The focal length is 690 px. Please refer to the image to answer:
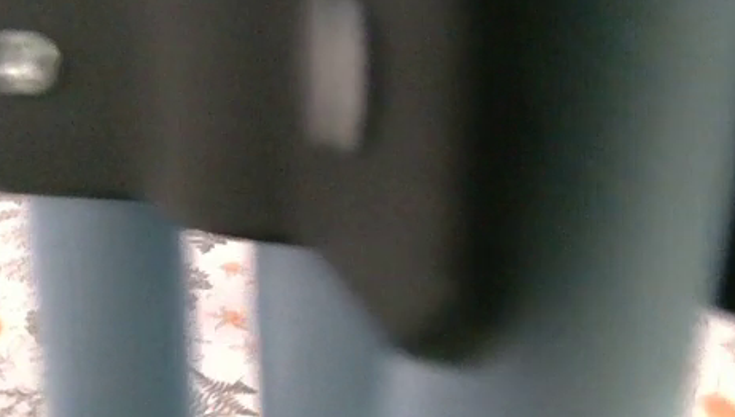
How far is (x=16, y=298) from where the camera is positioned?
475mm

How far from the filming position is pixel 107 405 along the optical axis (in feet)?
0.208

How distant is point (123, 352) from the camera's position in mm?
62

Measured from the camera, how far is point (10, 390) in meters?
0.403

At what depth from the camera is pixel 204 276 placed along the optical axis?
524 mm

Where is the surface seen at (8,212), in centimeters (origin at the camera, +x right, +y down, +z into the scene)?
(-30.0, 0.3, 56.9)

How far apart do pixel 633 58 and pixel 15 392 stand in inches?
17.41

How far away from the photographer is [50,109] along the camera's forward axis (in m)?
0.052

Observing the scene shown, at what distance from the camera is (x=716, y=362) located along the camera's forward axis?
19.88 inches

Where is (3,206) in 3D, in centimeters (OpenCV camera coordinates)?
(-30.7, -0.2, 57.4)

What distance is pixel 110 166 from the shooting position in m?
0.053

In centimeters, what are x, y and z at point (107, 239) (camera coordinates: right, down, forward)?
(-2.2, 0.3, 5.7)

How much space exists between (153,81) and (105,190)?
1.0cm

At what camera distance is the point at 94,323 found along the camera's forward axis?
6.0 cm
